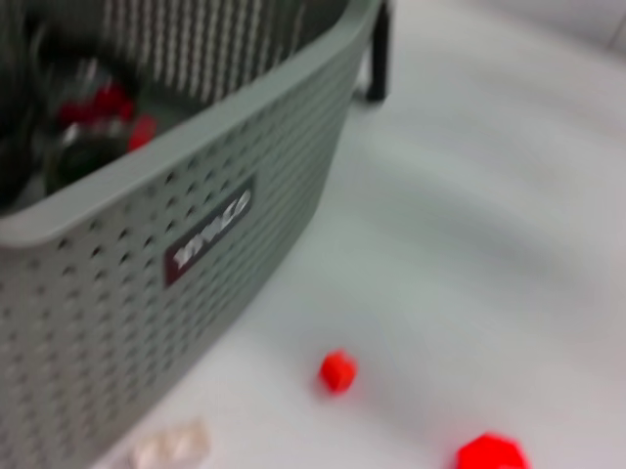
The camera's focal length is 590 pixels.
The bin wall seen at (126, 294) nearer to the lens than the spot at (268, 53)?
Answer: Yes
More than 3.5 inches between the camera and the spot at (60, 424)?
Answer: Yes
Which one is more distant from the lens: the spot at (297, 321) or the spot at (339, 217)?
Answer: The spot at (339, 217)
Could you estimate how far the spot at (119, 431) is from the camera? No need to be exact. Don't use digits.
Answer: Ten inches
